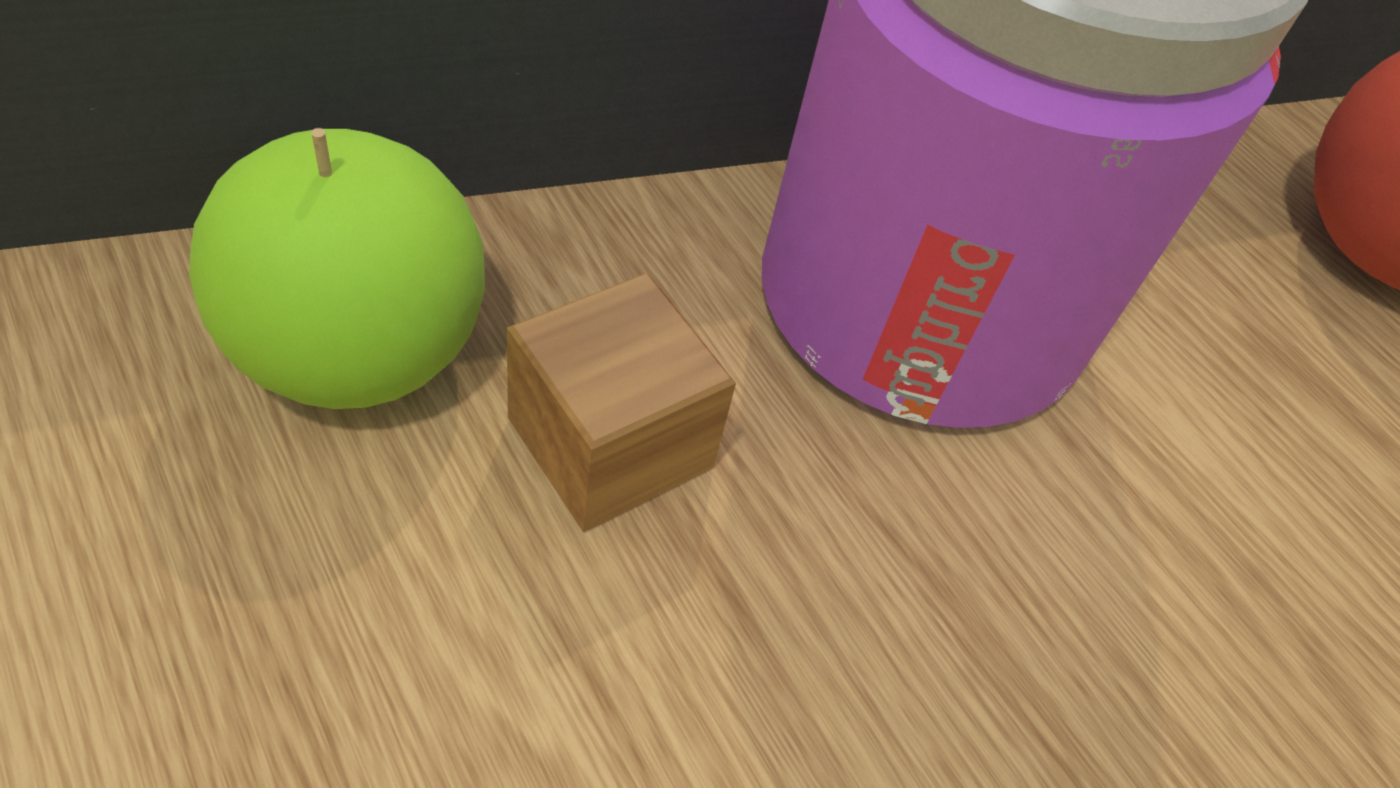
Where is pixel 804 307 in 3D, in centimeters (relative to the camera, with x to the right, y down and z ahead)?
(2.5, -2.0, 25.8)

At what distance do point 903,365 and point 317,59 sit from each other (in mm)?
150

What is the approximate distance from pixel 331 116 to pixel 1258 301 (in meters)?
0.256

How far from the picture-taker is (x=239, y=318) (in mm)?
212

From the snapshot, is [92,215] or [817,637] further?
[92,215]

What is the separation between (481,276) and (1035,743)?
0.497 feet

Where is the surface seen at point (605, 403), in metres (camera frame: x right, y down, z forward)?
(-0.019, 0.002, 0.217)

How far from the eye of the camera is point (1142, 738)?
0.227 m

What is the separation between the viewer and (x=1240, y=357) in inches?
11.70

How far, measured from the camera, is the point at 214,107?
0.249 m

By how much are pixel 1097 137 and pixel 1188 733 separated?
127mm

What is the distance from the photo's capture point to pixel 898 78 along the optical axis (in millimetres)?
202

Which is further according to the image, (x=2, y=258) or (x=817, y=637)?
(x=2, y=258)

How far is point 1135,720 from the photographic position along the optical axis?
229 mm

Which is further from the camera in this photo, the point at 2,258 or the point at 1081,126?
the point at 2,258

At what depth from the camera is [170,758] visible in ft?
0.653

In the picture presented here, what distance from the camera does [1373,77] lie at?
0.300m
